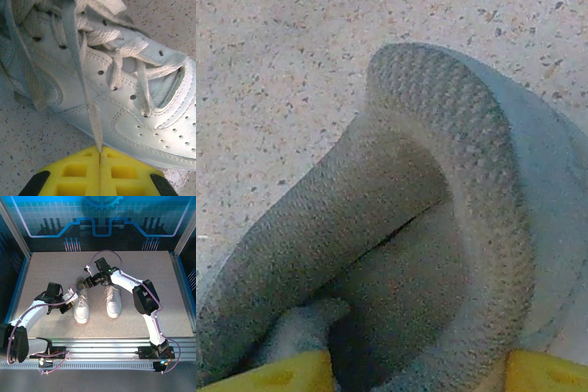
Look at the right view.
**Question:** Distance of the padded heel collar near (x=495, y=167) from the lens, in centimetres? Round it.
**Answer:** roughly 8cm

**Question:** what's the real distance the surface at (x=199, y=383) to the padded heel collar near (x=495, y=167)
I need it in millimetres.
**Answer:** roughly 84mm

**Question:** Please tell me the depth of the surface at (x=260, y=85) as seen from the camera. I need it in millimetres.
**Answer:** roughly 285mm

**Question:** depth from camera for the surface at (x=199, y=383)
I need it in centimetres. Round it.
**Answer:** roughly 12cm

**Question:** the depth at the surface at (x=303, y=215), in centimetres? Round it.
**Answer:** roughly 12cm

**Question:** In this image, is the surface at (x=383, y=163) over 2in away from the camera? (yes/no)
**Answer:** yes

